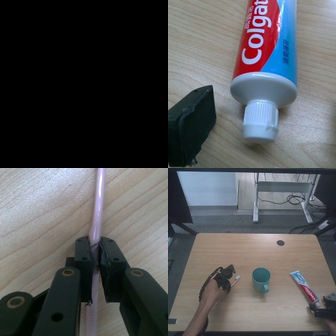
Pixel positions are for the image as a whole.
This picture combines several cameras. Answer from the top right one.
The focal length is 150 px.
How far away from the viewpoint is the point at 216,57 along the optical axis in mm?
128

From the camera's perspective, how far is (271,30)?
0.294ft

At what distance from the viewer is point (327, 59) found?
0.117 m

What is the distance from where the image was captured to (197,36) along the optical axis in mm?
141

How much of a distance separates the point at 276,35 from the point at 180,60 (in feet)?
0.276

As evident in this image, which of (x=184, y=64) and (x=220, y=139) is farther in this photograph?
(x=184, y=64)

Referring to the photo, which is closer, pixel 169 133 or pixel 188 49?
pixel 169 133

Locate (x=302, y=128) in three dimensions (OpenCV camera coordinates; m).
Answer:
(0.032, 0.029, 0.095)

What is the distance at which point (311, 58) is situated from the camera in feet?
0.390

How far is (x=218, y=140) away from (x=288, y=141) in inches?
1.72

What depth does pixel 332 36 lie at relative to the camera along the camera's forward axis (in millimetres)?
128

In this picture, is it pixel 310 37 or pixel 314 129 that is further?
pixel 310 37

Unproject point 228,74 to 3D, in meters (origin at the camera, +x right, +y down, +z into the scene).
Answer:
(-0.018, -0.007, 0.119)

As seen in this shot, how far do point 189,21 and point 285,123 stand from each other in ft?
0.427

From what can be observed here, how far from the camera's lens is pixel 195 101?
71mm

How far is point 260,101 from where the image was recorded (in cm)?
7.6

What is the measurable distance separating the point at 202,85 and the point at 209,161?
52 mm
